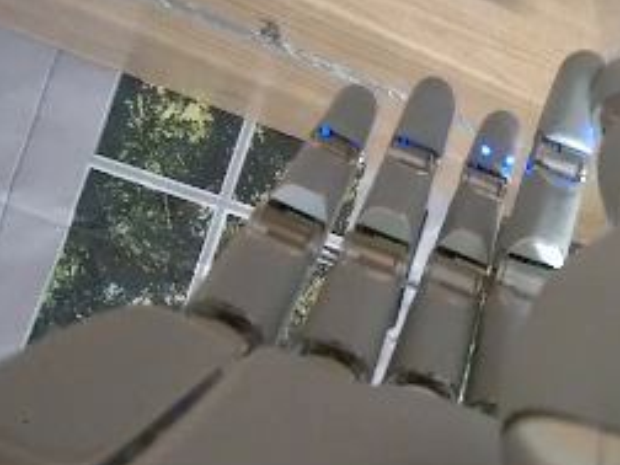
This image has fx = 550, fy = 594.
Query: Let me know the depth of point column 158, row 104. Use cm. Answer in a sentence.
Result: Point column 158, row 104 is at a depth of 60.2 centimeters.
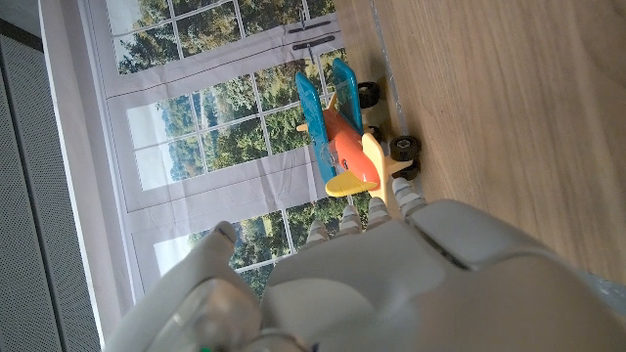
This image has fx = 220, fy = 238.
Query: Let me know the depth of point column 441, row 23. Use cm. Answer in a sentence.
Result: Point column 441, row 23 is at a depth of 22.0 centimeters.
